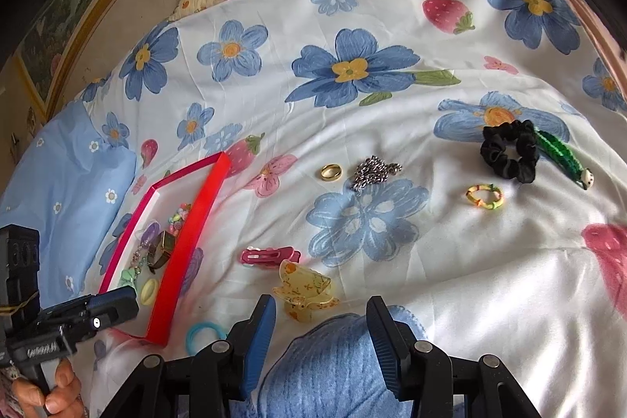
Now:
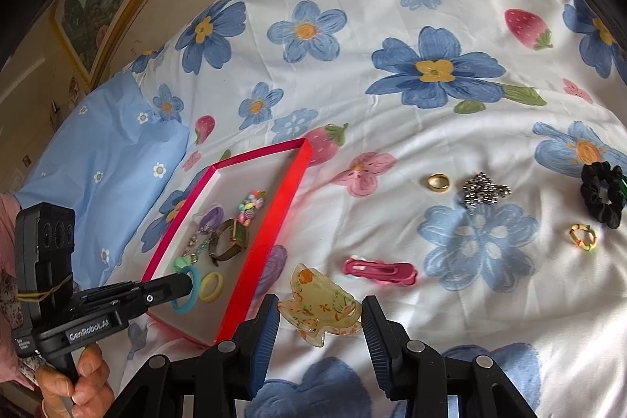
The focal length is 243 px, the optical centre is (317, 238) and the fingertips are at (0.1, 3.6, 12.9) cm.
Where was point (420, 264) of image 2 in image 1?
[305, 247]
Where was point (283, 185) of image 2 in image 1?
[200, 195]
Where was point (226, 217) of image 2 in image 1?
[160, 230]
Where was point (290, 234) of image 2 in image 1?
[206, 237]
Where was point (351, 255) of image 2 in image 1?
[248, 246]
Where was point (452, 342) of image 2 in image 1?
[331, 313]
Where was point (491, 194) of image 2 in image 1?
[380, 173]
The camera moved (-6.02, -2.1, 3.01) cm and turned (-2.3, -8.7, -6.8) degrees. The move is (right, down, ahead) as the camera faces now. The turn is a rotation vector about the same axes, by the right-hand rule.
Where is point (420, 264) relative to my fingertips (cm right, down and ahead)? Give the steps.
Match in image 1: (305, 247)
Lens distortion: too large to triangulate
Depth by eye ≈ 18.0 cm
Right of the camera ≈ 8.1 cm
Down from the camera ≈ 2.1 cm
From the fingertips = (right, down, depth) - fingertips = (8.1, 2.1, 18.0) - (0.1, 3.6, 12.9) = (8.0, -1.5, 5.1) cm
Between the fingers? no
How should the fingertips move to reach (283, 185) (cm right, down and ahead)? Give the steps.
Match in image 1: (200, 195)
Lens distortion: too large to triangulate
Depth by eye ≈ 26.9 cm
Right of the camera ≈ -3.9 cm
Down from the camera ≈ -6.0 cm
From the fingertips = (right, down, depth) - fingertips = (-3.9, -6.0, 26.9) - (0.1, 3.6, 12.9) = (-4.0, -9.6, 14.0) cm
Between the fingers? no
